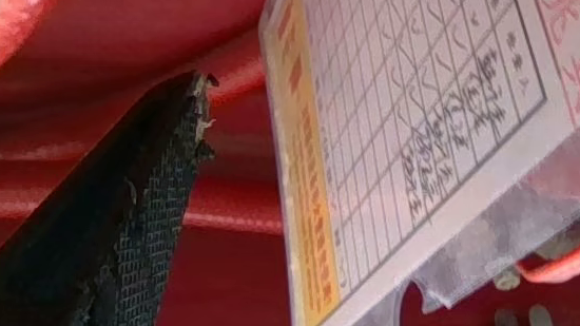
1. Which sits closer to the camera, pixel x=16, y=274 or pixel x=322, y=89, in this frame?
Pretty sure it's pixel x=16, y=274.
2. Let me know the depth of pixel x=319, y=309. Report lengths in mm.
Its depth is about 203 mm.
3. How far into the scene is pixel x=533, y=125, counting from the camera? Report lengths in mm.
Around 97 mm.
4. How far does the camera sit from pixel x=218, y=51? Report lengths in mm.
Maybe 305 mm.
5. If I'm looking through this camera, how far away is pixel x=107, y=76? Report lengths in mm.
The camera is 323 mm from pixel x=107, y=76.
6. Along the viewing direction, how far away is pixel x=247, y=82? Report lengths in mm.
303 mm, roughly.
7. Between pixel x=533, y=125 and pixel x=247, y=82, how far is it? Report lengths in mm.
roughly 214 mm
